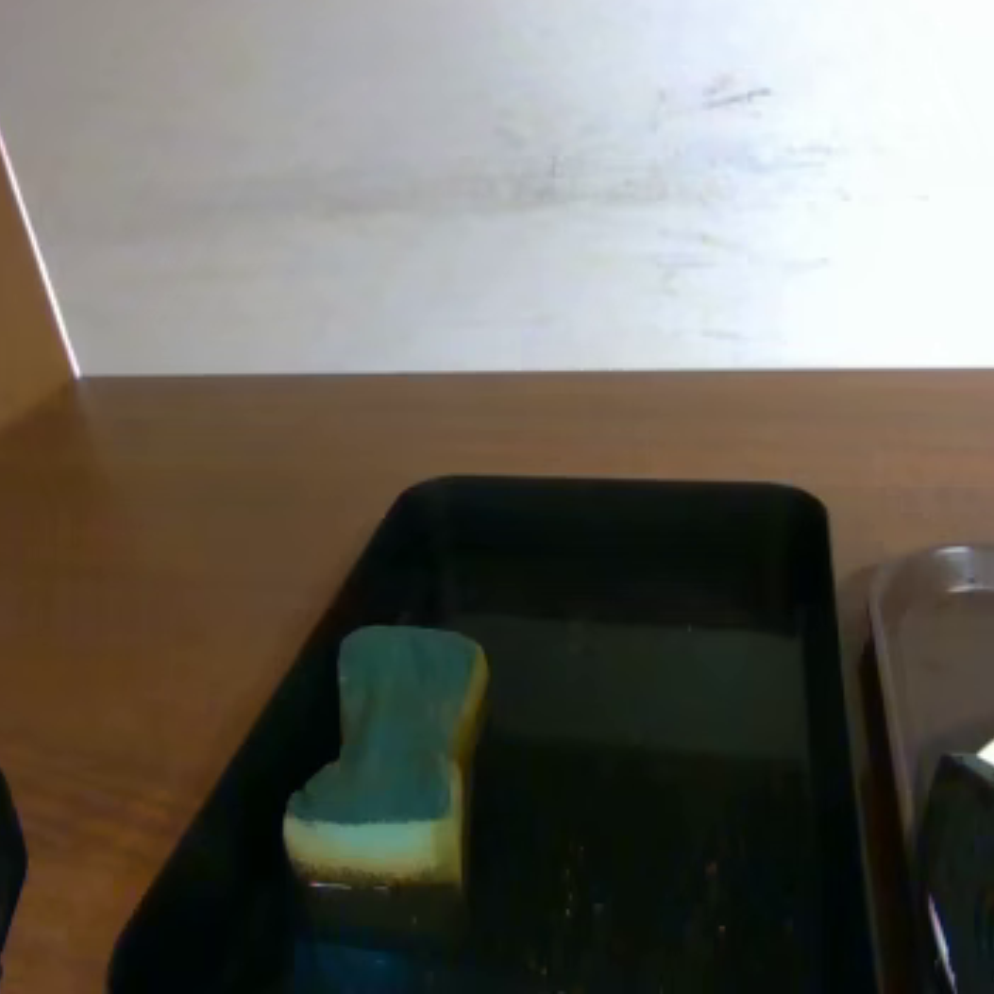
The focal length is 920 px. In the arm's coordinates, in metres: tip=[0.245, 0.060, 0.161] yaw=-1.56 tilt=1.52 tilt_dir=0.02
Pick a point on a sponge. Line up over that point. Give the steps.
Sponge: pixel (372, 828)
Going straight down, the gripper lands: below the picture
Gap right in the picture: about -0.048 m
Gap up in the picture: about 0.125 m
Picture right, in the arm's axes = (cos(yaw), sin(yaw)) = (cos(-1.56), sin(-1.56)) = (0.011, -1.000)
Picture up, in the arm's axes = (-sin(yaw), cos(yaw)) = (1.000, 0.011)
Move = gap right * picture right + gap up * picture up = -0.048 * (0.011, -1.000) + 0.125 * (1.000, 0.011) = (0.124, 0.049) m
New position = tip + move = (0.245, 0.060) + (0.124, 0.049) = (0.369, 0.109) m
Distance to move = sqrt(0.124^2 + 0.049^2) = 0.133 m
Lined up before the move (within 0.02 m)? 0.133 >= 0.02, so no
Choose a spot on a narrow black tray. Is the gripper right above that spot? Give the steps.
Narrow black tray: pixel (666, 870)
Going straight down, the gripper lands: below the picture
Gap right in the picture: about 0.039 m
Gap up in the picture: about 0.125 m
Picture right, in the arm's axes = (cos(yaw), sin(yaw)) = (cos(-1.56), sin(-1.56)) = (0.011, -1.000)
Picture up, in the arm's axes = (-sin(yaw), cos(yaw)) = (1.000, 0.011)
Move = gap right * picture right + gap up * picture up = 0.039 * (0.011, -1.000) + 0.125 * (1.000, 0.011) = (0.125, -0.038) m
New position = tip + move = (0.245, 0.060) + (0.125, -0.038) = (0.370, 0.022) m
Distance to move = sqrt(0.125^2 + (-0.038)^2) = 0.131 m
Lined up (within 0.02 m)? 0.131 >= 0.02, so no
